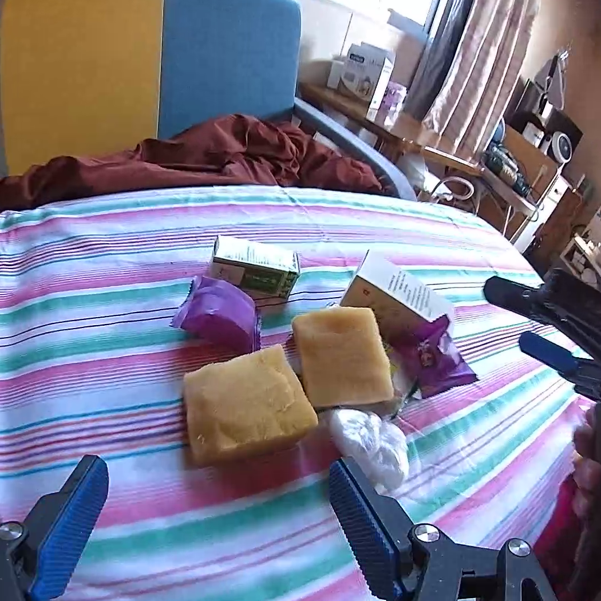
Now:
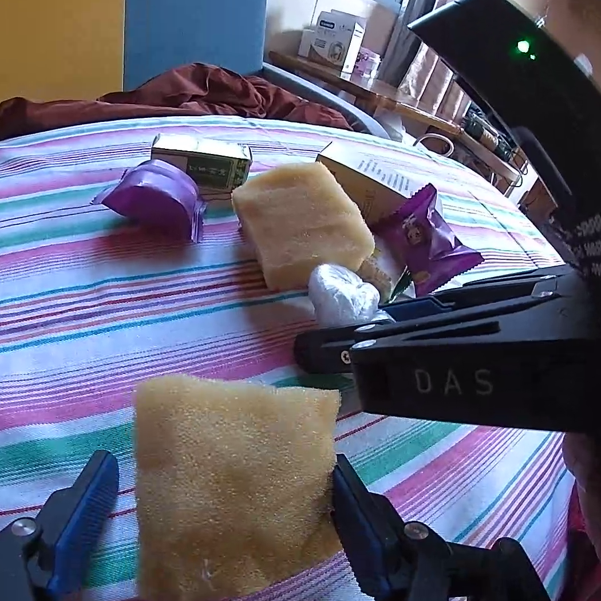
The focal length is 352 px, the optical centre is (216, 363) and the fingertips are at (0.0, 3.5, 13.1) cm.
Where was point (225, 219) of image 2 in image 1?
[276, 330]
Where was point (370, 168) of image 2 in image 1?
[398, 285]
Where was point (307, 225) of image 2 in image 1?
[349, 373]
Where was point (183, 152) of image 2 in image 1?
[241, 263]
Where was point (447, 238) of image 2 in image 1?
[452, 359]
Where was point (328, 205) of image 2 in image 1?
[366, 356]
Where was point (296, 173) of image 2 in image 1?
[344, 319]
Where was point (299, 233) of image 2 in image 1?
[341, 379]
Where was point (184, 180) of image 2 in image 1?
[244, 301]
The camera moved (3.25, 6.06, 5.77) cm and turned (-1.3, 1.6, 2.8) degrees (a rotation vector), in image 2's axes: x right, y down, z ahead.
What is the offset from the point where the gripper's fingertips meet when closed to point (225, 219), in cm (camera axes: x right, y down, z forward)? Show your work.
Same point in image 1: (276, 330)
Lens distortion: too large to triangulate
Depth by eye ≈ 21.7 cm
Right of the camera ≈ 0.6 cm
Down from the camera ≈ -9.4 cm
Offset = (right, down, depth) - fingertips = (0.6, -9.4, 21.7) - (0.0, 3.5, 13.1) = (0.6, -12.9, 8.6) cm
Would the fingertips close on that exact spot? no
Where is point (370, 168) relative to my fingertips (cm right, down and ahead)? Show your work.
Same point in image 1: (398, 285)
Lens distortion: too large to triangulate
Depth by eye ≈ 20.4 cm
Right of the camera ≈ 10.9 cm
Down from the camera ≈ -13.8 cm
Offset = (right, down, depth) - fingertips = (10.9, -13.8, 20.4) - (0.0, 3.5, 13.1) = (10.9, -17.3, 7.3) cm
Would the fingertips close on that exact spot? no
